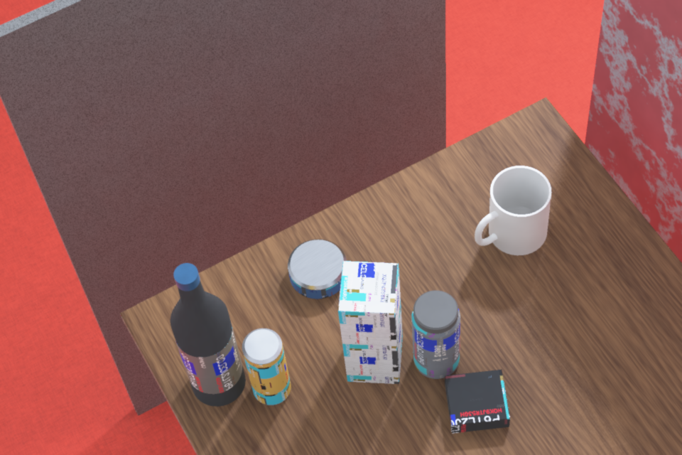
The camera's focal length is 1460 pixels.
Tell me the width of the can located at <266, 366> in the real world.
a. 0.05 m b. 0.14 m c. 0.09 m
a
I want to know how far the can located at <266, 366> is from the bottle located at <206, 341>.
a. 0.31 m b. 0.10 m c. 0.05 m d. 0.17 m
b
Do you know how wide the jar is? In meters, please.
0.06 m
